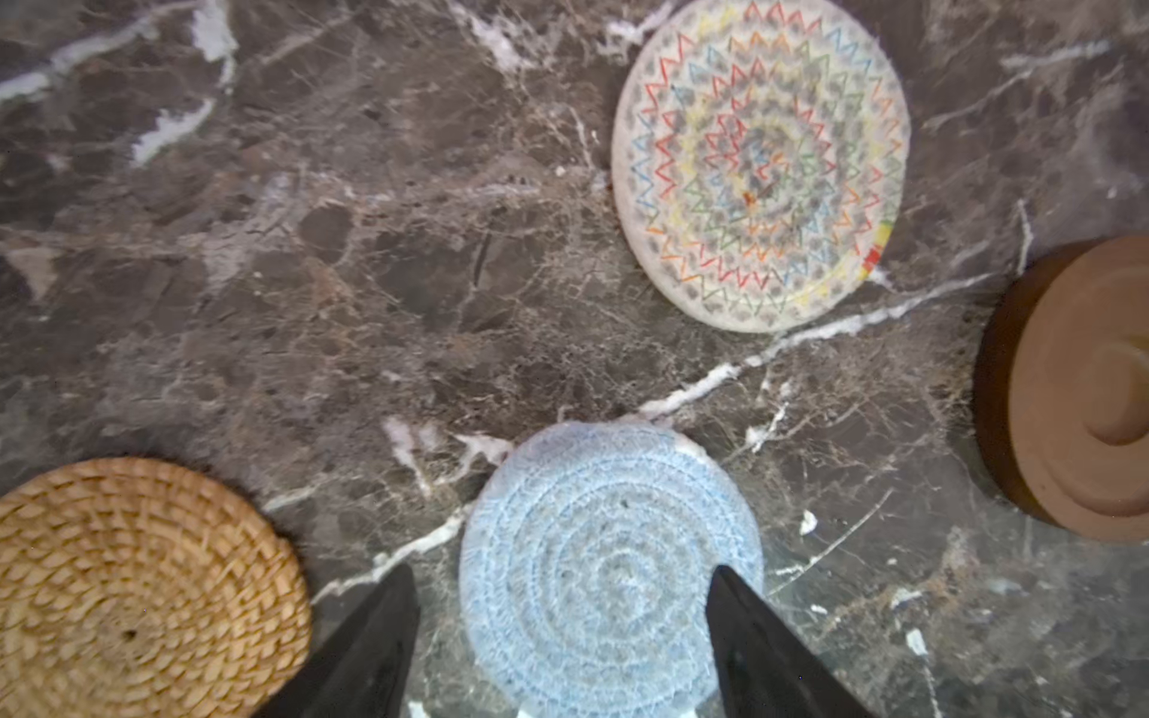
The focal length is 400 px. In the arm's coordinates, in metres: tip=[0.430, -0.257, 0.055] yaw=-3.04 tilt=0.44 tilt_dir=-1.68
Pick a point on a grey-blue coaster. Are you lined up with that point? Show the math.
Grey-blue coaster: at (608, 519)
Going straight down, the gripper lands at: (544, 517)
Gap right in the picture ≈ 0.022 m
Gap up in the picture ≈ -0.002 m
Picture right, in the arm's axes = (cos(yaw), sin(yaw)) = (cos(-3.04), sin(-3.04)) = (-0.995, -0.101)
Picture up, in the arm's axes = (-sin(yaw), cos(yaw)) = (0.101, -0.995)
Move = gap right × picture right + gap up × picture up = 0.022 × (-0.995, -0.101) + (-0.002) × (0.101, -0.995) = (-0.022, 0.000) m
Target = tip + move = (0.430, -0.257) + (-0.022, 0.000) = (0.408, -0.257) m
Length of the move = √((-0.022)² + 0.000²) = 0.022 m
Lined up (within 0.02 m)? 0.022 ≥ 0.02, so no
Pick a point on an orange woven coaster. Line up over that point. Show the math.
Orange woven coaster: at (157, 609)
Going straight down, the gripper lands at: (544, 517)
Gap right in the picture ≈ -0.121 m
Gap up in the picture ≈ -0.023 m
Picture right, in the arm's axes = (cos(yaw), sin(yaw)) = (cos(-3.04), sin(-3.04)) = (-0.995, -0.101)
Picture up, in the arm's axes = (-sin(yaw), cos(yaw)) = (0.101, -0.995)
Move = gap right × picture right + gap up × picture up = -0.121 × (-0.995, -0.101) + (-0.023) × (0.101, -0.995) = (0.118, 0.035) m
Target = tip + move = (0.430, -0.257) + (0.118, 0.035) = (0.548, -0.222) m
Length of the move = √(0.118² + 0.035²) = 0.123 m
Lined up to begin with (within 0.02 m)? 0.123 ≥ 0.02, so no
